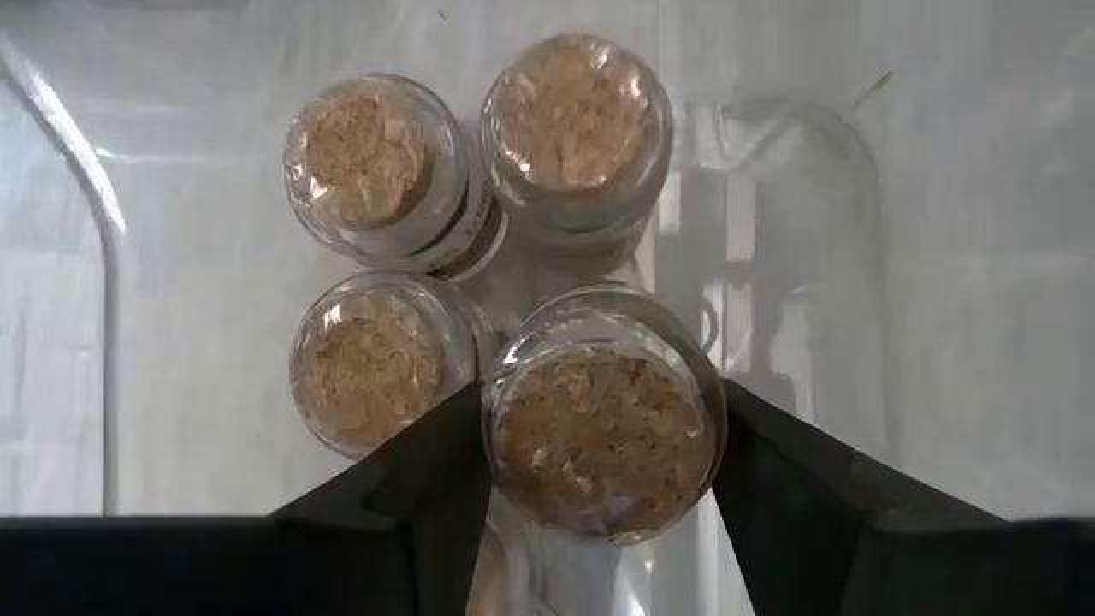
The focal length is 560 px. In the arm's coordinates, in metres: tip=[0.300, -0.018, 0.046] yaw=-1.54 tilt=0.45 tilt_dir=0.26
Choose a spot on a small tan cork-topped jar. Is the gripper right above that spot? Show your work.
Small tan cork-topped jar: pixel (597, 420)
Going straight down, the gripper lands at: (602, 409)
Offset right in the image ≈ 0.000 m
Offset up in the image ≈ 0.001 m
Image right, in the arm's axes = (cos(yaw), sin(yaw)) = (cos(-1.54), sin(-1.54)) = (0.031, -1.000)
Image up, in the arm's axes = (-sin(yaw), cos(yaw)) = (1.000, 0.031)
Move = offset right × image right + offset up × image up = 0.000 × (0.031, -1.000) + 0.001 × (1.000, 0.031) = (0.001, 0.000) m
Goal = tip + move = (0.300, -0.018) + (0.001, 0.000) = (0.301, -0.018) m
Distance to move = √(0.001² + 0.000²) = 0.001 m
Lined up (within 0.02 m)? 0.001 < 0.02, so yes
